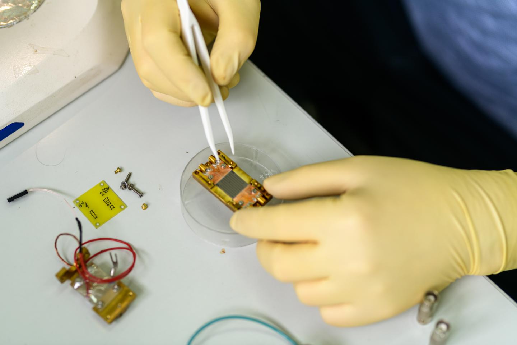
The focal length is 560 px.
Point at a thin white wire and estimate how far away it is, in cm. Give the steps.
Position in the image: (55, 194)
Edge pixels: (30, 188), (76, 214)
Size in the image = sqrt((76 - 30)**2 + (214 - 188)**2) = 53 px
True size ~ 3.2 cm
Depth = focal length * true size / size in the image = 560 * 3.2 / 53 = 33.8 cm
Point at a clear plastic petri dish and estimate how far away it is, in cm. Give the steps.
Position in the image: (213, 208)
Edge pixels: (197, 235), (250, 146)
Size in the image = sqrt((250 - 197)**2 + (235 - 146)**2) = 104 px
True size ~ 6.1 cm
Depth = focal length * true size / size in the image = 560 * 6.1 / 104 = 32.8 cm
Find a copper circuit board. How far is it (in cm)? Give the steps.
Position in the image: (230, 183)
Edge pixels: (199, 164), (265, 203)
Size in the image = sqrt((265 - 199)**2 + (203 - 164)**2) = 77 px
True size ~ 4.5 cm
Depth = focal length * true size / size in the image = 560 * 4.5 / 77 = 32.7 cm
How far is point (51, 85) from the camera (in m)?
0.356
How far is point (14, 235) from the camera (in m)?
0.322
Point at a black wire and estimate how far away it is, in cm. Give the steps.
Position in the image: (80, 235)
Edge pixels: (77, 218), (81, 252)
Size in the image = sqrt((81 - 77)**2 + (252 - 218)**2) = 34 px
True size ~ 1.9 cm
Depth = focal length * true size / size in the image = 560 * 1.9 / 34 = 31.3 cm
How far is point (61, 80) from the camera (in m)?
0.357
